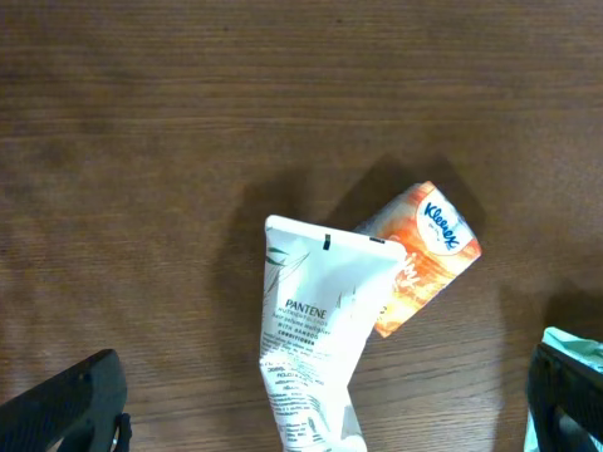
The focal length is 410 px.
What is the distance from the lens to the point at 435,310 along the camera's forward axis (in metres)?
0.24

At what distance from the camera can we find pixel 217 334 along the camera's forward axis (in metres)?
0.24

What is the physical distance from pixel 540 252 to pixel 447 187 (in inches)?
2.90

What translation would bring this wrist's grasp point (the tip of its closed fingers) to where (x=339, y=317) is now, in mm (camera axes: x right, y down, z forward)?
(13, 9, 95)

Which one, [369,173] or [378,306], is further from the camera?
[369,173]

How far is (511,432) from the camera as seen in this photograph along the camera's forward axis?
0.24 meters

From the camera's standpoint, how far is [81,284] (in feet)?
0.77

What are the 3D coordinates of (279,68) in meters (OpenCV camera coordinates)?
(-0.013, -0.093, 0.242)

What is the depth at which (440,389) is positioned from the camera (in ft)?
0.80

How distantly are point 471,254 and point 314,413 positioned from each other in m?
0.12

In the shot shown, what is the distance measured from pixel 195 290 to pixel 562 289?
0.23 m

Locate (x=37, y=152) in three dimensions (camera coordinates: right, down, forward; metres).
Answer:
(-0.146, -0.041, 0.235)

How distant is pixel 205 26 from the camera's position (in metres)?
0.24

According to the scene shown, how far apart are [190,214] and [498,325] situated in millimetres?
198

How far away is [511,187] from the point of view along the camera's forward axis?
0.25 m

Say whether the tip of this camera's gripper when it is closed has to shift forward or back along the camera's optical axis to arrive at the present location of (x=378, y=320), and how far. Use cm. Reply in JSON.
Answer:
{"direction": "forward", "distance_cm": 11.9}

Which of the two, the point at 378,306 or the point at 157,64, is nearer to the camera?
the point at 378,306

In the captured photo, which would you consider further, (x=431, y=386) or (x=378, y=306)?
(x=431, y=386)

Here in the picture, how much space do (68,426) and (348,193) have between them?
188 millimetres

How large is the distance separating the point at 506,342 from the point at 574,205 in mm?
98

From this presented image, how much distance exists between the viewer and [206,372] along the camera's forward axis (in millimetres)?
237

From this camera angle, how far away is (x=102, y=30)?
238mm

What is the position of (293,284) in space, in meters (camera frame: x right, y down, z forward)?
(-0.004, 0.029, 0.204)

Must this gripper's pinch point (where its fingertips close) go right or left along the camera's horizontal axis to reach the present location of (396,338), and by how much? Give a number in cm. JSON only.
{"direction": "right", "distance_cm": 5.2}

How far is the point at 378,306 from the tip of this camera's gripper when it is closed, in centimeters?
10.2
